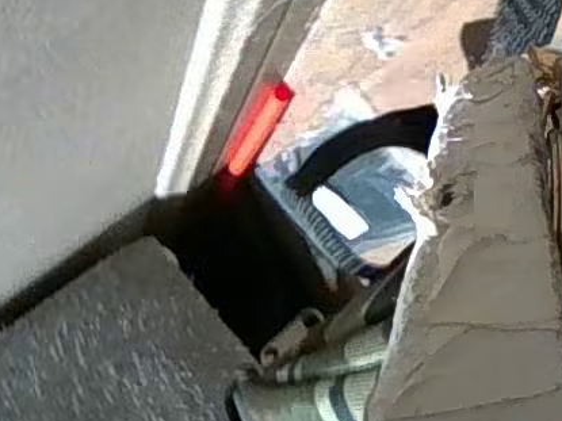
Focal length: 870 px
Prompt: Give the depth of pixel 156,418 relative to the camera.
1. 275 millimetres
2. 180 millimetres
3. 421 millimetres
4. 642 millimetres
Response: 4

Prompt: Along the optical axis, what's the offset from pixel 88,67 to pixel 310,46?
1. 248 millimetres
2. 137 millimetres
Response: 2

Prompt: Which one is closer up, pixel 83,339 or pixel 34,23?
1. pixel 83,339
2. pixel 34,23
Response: 2

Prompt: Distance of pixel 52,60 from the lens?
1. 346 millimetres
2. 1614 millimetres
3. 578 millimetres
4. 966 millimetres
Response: 1

